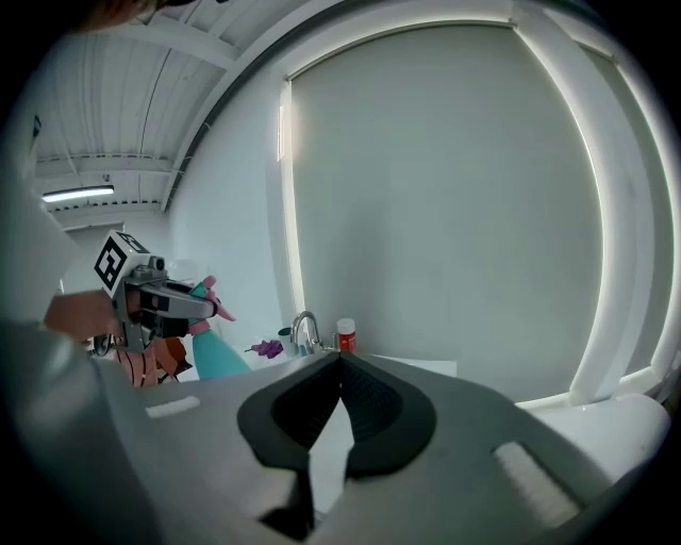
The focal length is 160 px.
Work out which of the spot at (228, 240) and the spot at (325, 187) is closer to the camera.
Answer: spot at (325, 187)
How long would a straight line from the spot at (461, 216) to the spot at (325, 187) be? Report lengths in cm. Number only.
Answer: 59.1
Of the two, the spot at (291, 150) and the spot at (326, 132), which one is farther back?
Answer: spot at (291, 150)
